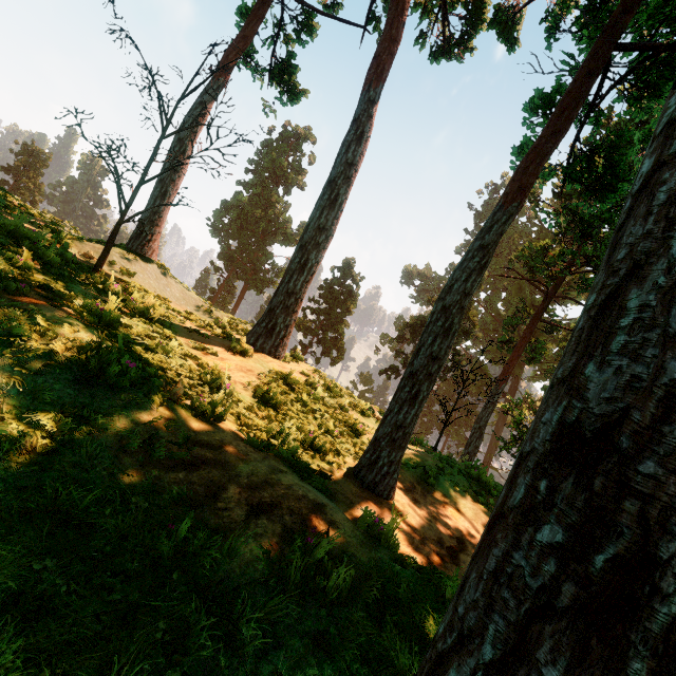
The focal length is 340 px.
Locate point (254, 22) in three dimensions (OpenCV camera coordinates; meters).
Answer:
(-3.51, -13.16, 14.11)

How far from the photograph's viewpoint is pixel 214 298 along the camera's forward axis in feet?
173

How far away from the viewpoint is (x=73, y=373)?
363cm

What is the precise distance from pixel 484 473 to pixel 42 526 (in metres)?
10.3

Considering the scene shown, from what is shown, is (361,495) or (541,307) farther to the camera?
(541,307)

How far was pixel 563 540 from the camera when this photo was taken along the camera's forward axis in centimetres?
106

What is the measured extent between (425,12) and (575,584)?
96.3 ft

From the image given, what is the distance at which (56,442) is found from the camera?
2900 mm

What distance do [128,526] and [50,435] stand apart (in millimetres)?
1183

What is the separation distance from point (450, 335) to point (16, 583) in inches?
243

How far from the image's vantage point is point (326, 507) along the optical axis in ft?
12.2

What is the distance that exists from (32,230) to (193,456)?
6572 millimetres

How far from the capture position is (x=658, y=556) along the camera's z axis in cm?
94

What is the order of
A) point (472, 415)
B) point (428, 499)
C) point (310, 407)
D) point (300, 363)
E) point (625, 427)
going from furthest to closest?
point (472, 415), point (300, 363), point (310, 407), point (428, 499), point (625, 427)

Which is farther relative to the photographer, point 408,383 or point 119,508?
point 408,383

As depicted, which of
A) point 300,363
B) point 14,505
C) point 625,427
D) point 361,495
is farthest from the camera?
point 300,363

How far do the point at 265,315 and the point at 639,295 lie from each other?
1117cm

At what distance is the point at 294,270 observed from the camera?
11.7 metres

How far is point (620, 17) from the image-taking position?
688 cm

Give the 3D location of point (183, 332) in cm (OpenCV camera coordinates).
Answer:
(-426, -16, 930)

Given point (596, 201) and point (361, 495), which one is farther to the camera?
point (596, 201)

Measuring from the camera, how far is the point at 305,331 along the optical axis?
43.8m

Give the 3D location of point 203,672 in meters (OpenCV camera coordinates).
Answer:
(-0.76, 1.90, 1.92)
